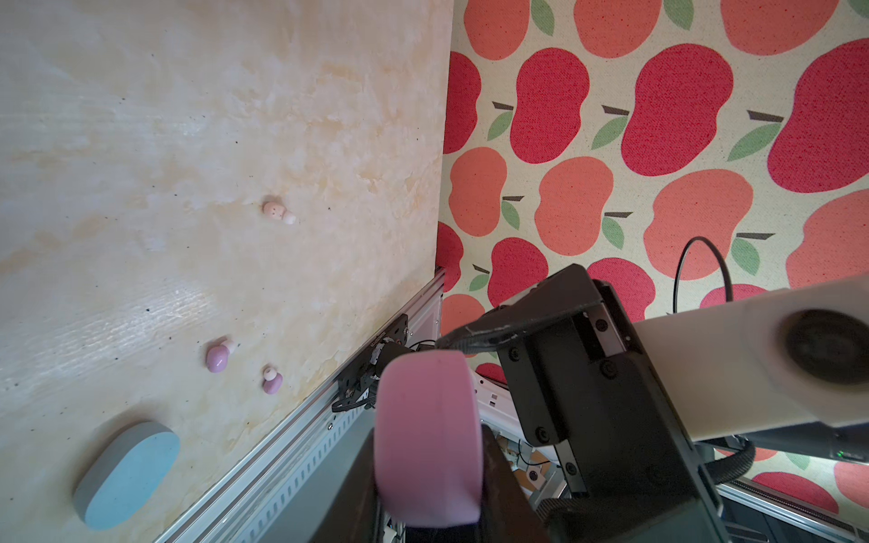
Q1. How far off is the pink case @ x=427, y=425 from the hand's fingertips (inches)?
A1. ~1.1 in.

